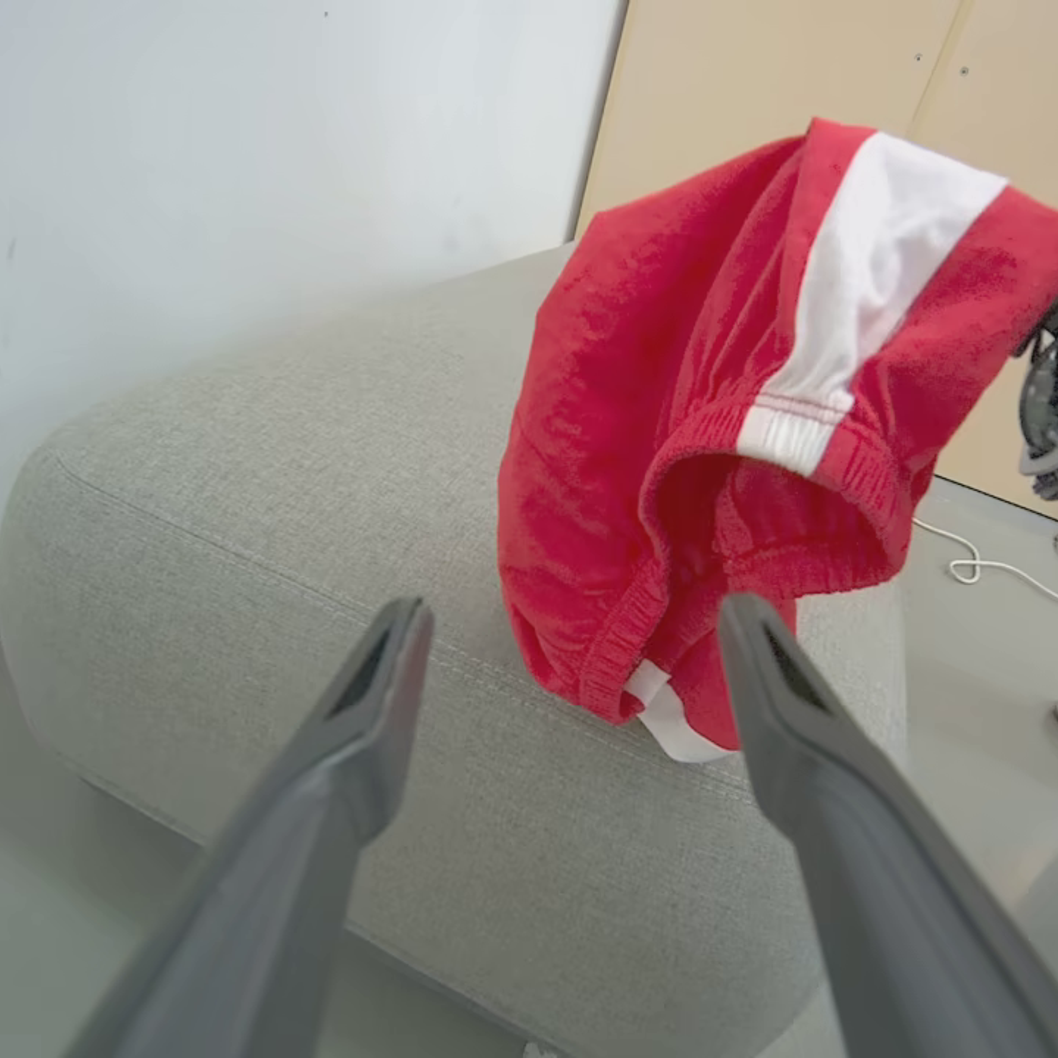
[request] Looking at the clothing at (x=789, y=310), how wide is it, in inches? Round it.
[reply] About 5 inches
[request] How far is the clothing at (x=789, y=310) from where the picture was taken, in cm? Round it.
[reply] About 18 centimeters
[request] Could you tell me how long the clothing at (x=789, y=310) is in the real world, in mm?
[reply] About 210 millimeters
